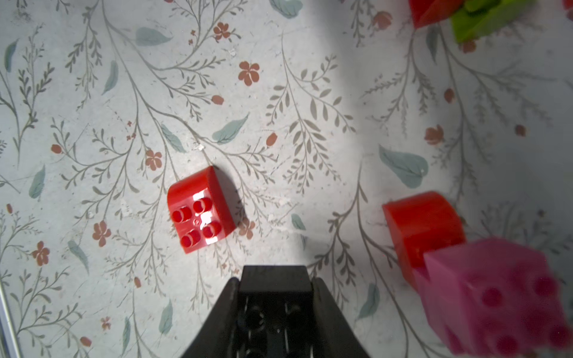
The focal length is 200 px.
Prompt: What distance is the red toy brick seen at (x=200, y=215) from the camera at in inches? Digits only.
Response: 5.2

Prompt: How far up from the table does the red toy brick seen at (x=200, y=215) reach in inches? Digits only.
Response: 0.9

